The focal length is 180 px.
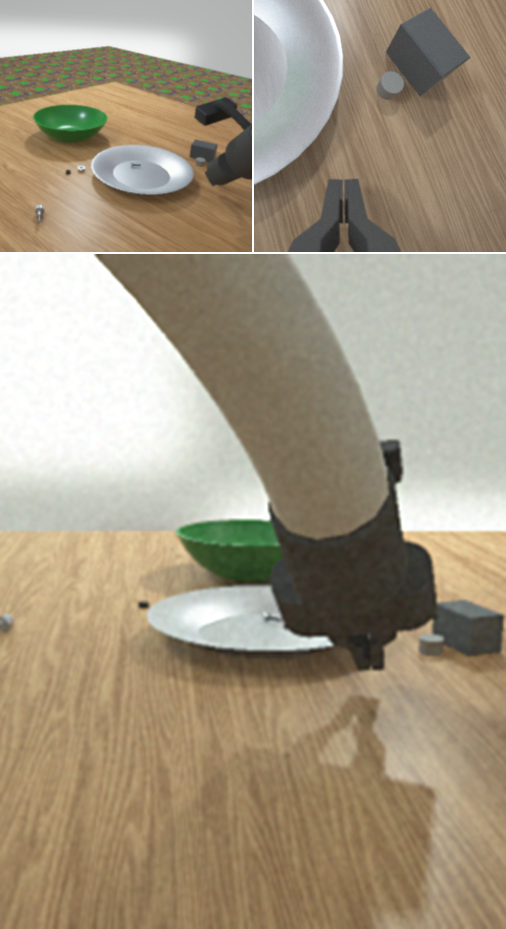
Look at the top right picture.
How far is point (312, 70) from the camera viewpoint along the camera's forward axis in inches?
5.26

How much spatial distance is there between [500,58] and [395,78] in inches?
4.94

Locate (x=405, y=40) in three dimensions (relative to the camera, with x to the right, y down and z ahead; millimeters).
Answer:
(14, -62, 154)

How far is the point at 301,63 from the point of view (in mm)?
136

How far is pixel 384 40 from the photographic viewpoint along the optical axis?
0.180 metres

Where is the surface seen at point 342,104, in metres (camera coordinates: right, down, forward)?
(-0.033, -0.016, 0.147)

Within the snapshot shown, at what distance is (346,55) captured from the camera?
16.2 cm

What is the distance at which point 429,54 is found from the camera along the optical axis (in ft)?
0.485

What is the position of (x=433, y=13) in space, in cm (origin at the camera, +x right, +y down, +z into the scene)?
(3.5, -8.2, 16.1)

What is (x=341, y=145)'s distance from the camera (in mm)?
136

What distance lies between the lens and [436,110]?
0.176m

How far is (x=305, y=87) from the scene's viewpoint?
129 mm

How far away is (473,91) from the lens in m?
0.197
